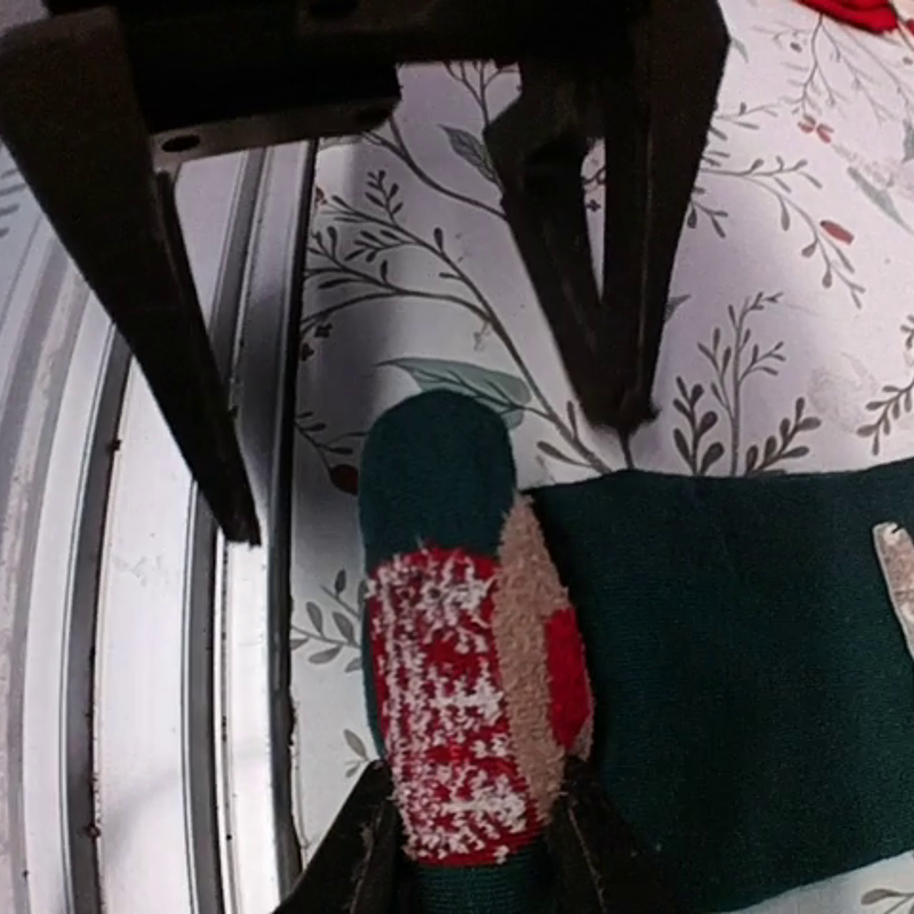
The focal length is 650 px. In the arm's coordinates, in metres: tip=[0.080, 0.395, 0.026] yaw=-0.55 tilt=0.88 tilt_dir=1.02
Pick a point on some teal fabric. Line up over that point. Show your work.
Teal fabric: at (762, 756)
Going straight down, the gripper lands at: (476, 784)
Error right in the image ≈ 0.053 m
Error up in the image ≈ 0.000 m
Image right, in the arm's axes = (cos(yaw), sin(yaw)) = (cos(-0.55), sin(-0.55)) = (0.853, -0.523)
Image up, in the arm's axes = (-sin(yaw), cos(yaw)) = (0.523, 0.853)
Move = error right × image right + error up × image up = 0.053 × (0.853, -0.523) + 0.000 × (0.523, 0.853) = (0.045, -0.028) m
Goal = tip + move = (0.080, 0.395) + (0.045, -0.028) = (0.125, 0.367) m
Distance to move = √(0.045² + (-0.028)²) = 0.053 m
Lined up to begin with (within 0.02 m)? 0.053 ≥ 0.02, so no
